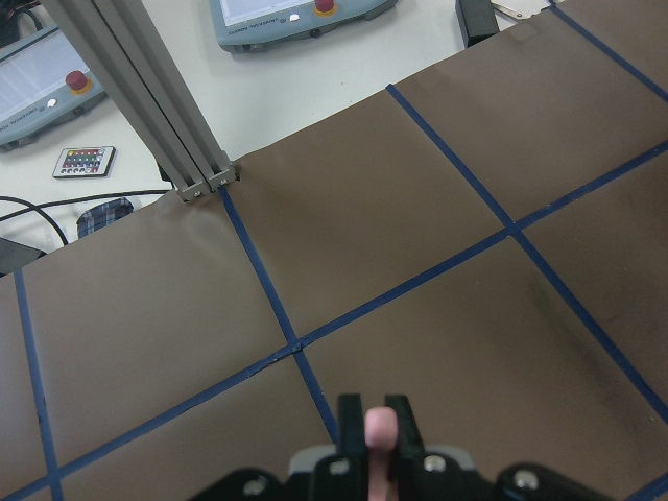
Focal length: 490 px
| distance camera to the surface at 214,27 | 29.8 inches |
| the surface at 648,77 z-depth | 21.3 inches |
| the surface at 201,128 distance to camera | 18.7 inches |
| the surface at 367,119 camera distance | 22.5 inches |
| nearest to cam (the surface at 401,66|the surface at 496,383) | The surface at 496,383 |
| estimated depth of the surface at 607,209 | 18.7 inches |
